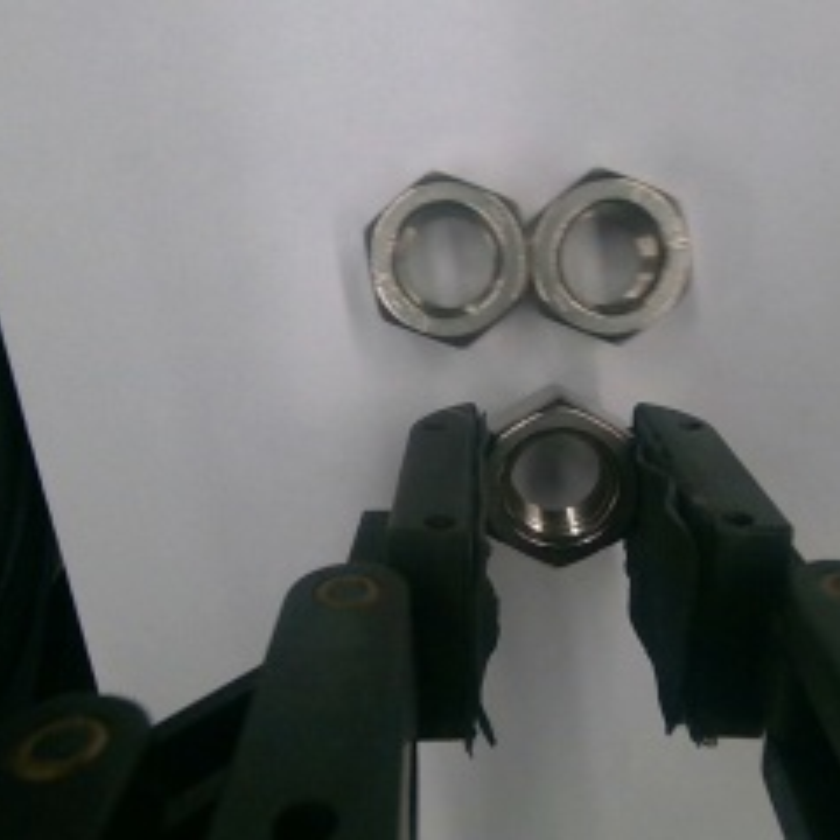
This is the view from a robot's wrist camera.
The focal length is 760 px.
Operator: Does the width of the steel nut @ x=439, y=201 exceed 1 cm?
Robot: Yes
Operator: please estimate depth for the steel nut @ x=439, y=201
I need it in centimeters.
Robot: It's about 10.2 cm away.
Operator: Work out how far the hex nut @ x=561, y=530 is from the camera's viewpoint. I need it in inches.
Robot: 3.8 in or so.
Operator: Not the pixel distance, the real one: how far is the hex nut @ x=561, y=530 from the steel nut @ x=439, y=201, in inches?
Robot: The distance is about 1.8 in.
